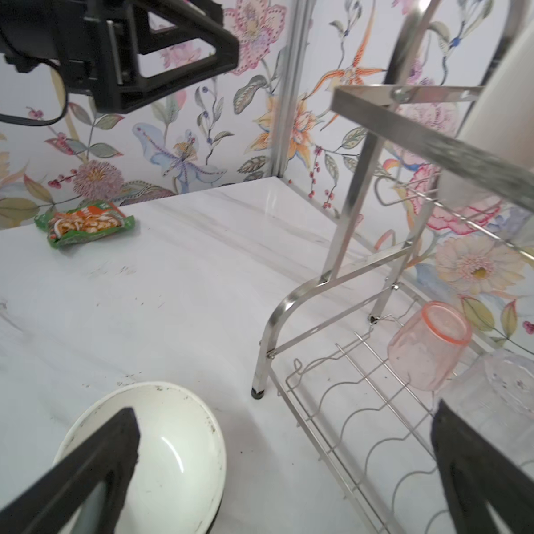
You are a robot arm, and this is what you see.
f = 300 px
Trimming one side off the image so that the green-orange food packet at [83, 224] stays in, which side goes, the right or left?
A: right
B: left
A
If this image were a map with north pointing down, which of the pink tumbler at [428, 344] or the green-orange food packet at [83, 224] would lie further north?
A: the pink tumbler
B: the green-orange food packet
A
If an outpainting tool extended the scene outward past the green-orange food packet at [83, 224], away from the pink tumbler at [428, 344], which border would grow, right or left?
A: left
B: right
A
